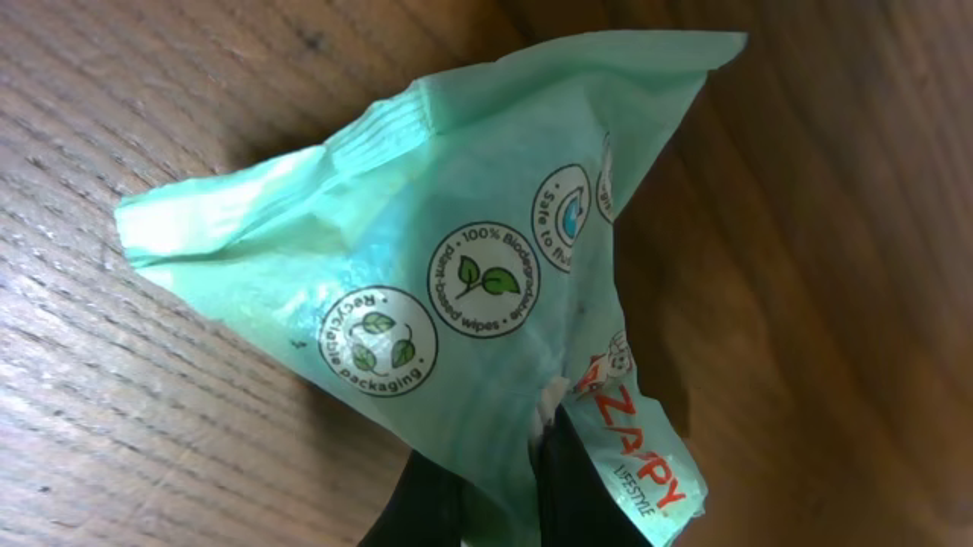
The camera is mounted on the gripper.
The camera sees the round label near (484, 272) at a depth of 73 mm.
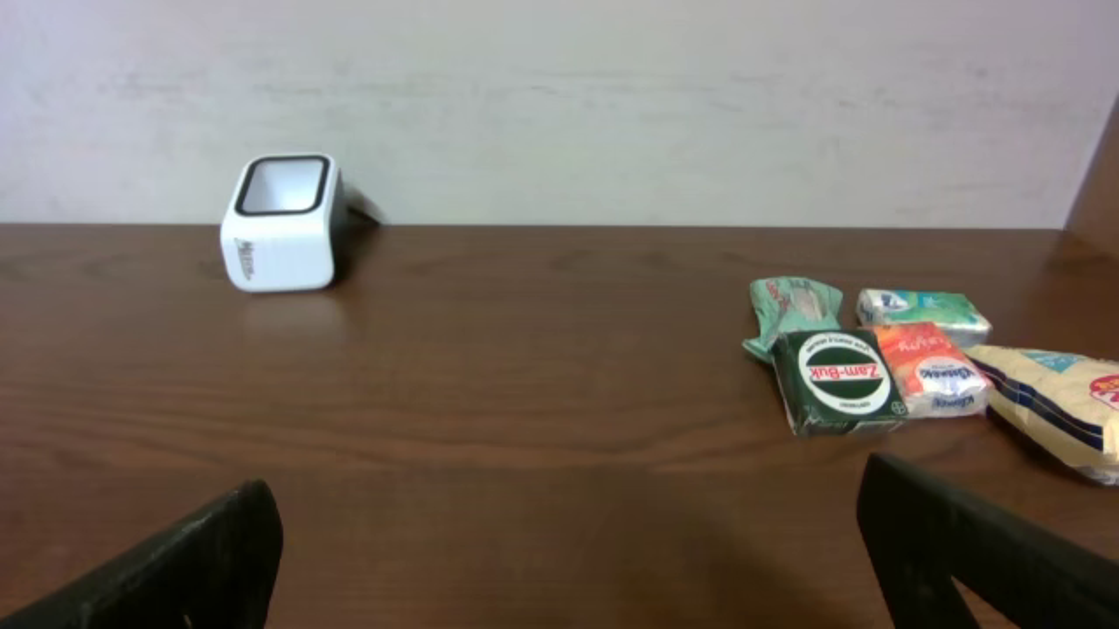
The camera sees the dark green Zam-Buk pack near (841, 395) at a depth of 335 mm.
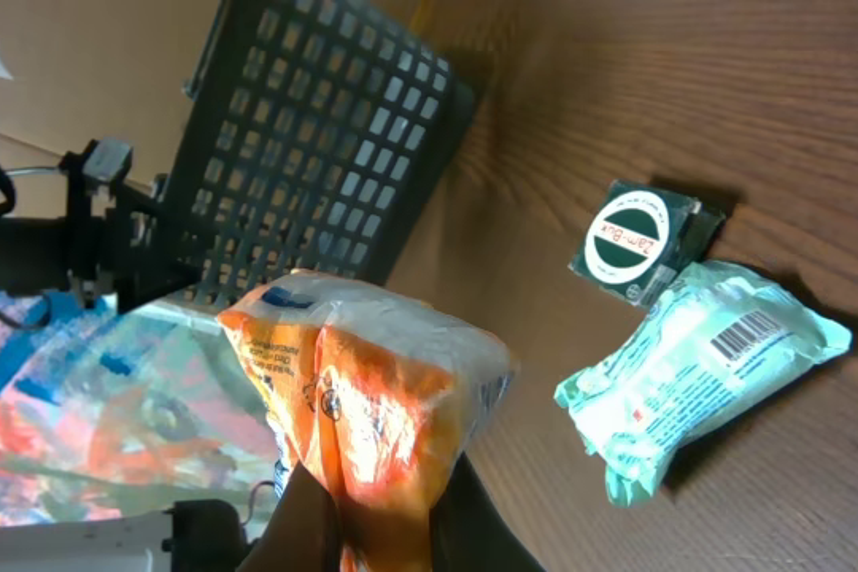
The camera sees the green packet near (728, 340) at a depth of 221 mm.
